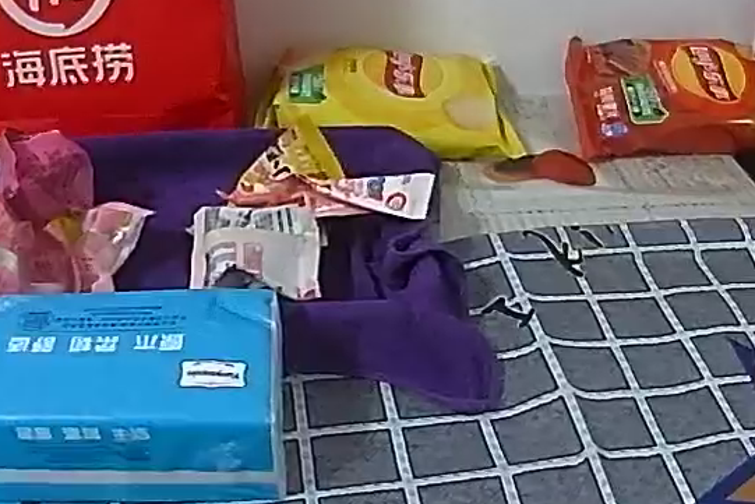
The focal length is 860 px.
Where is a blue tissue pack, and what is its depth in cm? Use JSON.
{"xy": [81, 395], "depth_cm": 33.9}
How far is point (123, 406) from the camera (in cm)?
33.3
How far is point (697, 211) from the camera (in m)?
0.537
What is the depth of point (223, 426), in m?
0.329
